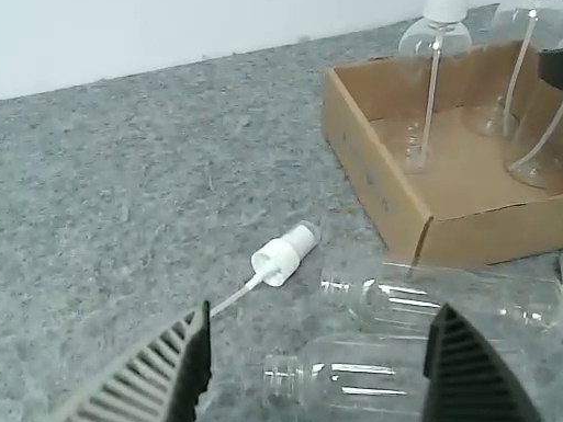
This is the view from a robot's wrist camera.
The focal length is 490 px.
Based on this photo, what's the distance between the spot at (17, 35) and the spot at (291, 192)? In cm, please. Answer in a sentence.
distance from the spot at (17, 35) to the spot at (291, 192) is roughly 26.4 centimeters
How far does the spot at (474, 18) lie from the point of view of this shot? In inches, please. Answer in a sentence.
The range from the camera to the spot at (474, 18) is 20.3 inches.
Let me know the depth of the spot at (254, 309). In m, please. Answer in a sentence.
The spot at (254, 309) has a depth from the camera of 0.250 meters.
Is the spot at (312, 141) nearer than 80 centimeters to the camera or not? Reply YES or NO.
YES
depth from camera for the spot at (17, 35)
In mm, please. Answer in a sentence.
In camera coordinates, the spot at (17, 35) has a depth of 396 millimeters.
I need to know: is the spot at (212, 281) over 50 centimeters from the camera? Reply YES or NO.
NO
